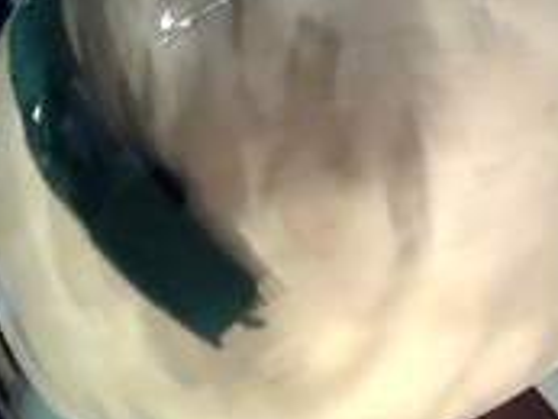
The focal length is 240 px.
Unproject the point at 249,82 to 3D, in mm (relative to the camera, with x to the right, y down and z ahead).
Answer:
(-14, -46, 89)

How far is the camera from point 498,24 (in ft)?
0.198

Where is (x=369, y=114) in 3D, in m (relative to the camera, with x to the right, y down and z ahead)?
(0.032, -0.037, 0.085)

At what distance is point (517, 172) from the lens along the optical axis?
76 mm

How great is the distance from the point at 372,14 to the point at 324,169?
6.5 cm

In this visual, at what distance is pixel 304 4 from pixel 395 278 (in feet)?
0.406

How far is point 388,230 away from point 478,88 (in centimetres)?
7.6

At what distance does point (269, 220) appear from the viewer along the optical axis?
0.103 m

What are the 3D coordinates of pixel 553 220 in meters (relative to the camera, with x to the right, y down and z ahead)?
(0.149, 0.007, 0.076)

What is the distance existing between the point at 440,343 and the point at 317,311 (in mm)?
78

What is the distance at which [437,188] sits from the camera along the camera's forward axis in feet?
0.286

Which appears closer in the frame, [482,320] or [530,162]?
[530,162]

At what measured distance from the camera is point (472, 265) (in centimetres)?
9.3

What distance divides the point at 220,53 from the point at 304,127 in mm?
44

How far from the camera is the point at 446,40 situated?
7.0 cm

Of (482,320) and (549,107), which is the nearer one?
(549,107)

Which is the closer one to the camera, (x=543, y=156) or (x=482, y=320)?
(x=543, y=156)

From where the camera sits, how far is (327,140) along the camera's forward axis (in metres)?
0.091

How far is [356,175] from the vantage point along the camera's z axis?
93 mm

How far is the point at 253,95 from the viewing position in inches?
3.54

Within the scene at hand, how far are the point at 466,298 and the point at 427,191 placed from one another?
0.068m
